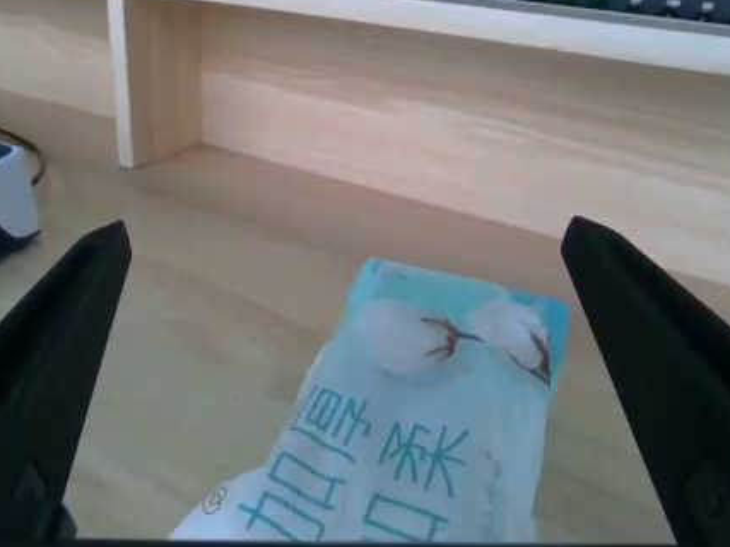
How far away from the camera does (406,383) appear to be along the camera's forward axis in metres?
0.203

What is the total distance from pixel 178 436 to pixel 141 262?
0.582 feet

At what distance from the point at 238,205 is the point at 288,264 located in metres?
0.096

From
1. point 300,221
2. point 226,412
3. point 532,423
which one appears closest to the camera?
point 532,423

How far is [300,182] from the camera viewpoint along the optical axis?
54.8 centimetres

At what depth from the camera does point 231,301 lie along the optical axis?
397 millimetres

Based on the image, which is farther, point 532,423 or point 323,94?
point 323,94

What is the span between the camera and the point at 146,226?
45.7 centimetres

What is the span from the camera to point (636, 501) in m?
0.303

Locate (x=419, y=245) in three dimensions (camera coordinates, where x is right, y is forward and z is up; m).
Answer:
(0.044, 0.480, 0.024)

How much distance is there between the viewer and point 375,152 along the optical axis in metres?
0.530

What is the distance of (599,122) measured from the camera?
444 mm

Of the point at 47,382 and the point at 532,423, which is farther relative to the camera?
the point at 532,423

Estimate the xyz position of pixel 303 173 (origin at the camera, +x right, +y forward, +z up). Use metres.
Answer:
(-0.064, 0.565, 0.102)

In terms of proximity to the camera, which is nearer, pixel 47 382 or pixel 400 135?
pixel 47 382

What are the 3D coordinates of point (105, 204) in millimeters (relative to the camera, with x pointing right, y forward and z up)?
(-232, 477, 62)

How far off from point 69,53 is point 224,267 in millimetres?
420

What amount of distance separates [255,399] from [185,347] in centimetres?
6.4

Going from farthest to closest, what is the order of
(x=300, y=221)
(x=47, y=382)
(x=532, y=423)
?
(x=300, y=221)
(x=532, y=423)
(x=47, y=382)

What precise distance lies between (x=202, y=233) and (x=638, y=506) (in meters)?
0.351

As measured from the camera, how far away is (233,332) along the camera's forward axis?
1.219ft

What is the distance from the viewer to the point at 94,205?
47.0cm

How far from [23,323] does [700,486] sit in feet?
0.335
